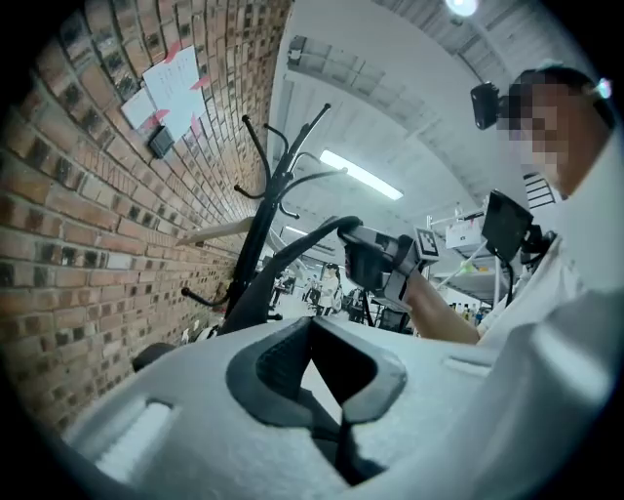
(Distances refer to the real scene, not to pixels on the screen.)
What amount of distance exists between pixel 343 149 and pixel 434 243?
209.8cm

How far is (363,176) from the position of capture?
1.620 metres

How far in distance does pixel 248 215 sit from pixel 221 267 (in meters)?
0.828

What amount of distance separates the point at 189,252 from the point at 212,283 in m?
0.726

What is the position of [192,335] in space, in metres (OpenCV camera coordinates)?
(-1.140, 0.836, 1.047)

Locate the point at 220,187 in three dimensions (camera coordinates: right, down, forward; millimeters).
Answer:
(-654, -434, 910)

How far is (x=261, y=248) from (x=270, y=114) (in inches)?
59.04

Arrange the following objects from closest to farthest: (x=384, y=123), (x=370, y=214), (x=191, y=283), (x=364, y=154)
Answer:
(x=191, y=283) → (x=384, y=123) → (x=364, y=154) → (x=370, y=214)

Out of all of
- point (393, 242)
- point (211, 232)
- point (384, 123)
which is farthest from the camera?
point (384, 123)

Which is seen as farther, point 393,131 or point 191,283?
point 393,131

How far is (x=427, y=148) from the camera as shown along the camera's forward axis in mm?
1163

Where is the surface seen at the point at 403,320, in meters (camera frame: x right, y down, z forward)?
(0.216, 0.175, 0.298)

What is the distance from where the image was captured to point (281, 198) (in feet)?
1.388

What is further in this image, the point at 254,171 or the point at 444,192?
the point at 444,192

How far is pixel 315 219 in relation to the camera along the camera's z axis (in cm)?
416.4

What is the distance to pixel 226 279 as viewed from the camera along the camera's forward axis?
6.369ft

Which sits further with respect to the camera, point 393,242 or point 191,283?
point 191,283

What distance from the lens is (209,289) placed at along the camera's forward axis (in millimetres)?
1313

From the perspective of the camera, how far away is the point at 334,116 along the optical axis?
1361 mm

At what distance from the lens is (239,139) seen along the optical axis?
84.1 cm

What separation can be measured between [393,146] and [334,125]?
769 millimetres

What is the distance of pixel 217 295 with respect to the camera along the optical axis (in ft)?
5.280

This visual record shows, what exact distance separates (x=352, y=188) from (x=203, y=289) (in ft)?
8.880
